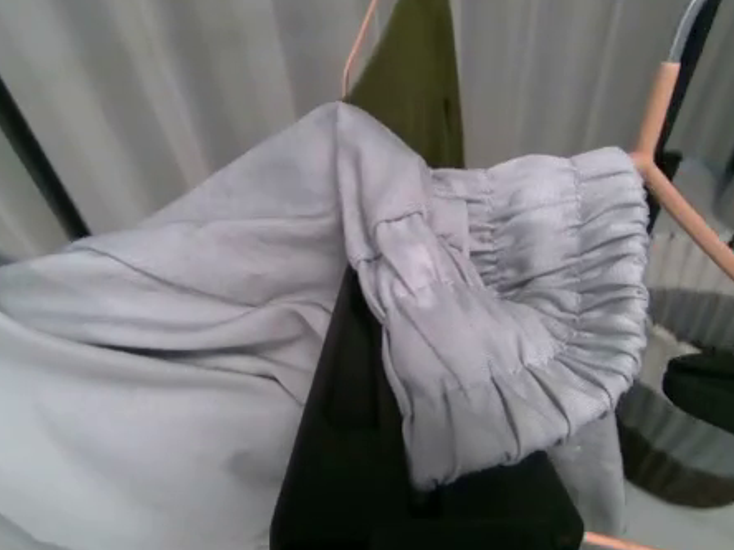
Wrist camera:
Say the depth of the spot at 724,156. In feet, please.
6.1

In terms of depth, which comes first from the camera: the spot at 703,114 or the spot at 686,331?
spot at 686,331

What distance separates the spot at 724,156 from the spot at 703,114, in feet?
0.7

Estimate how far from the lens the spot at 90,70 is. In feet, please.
3.3

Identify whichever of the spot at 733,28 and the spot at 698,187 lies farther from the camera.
spot at 698,187

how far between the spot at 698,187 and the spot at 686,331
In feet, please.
2.9

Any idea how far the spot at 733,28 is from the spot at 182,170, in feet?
5.0

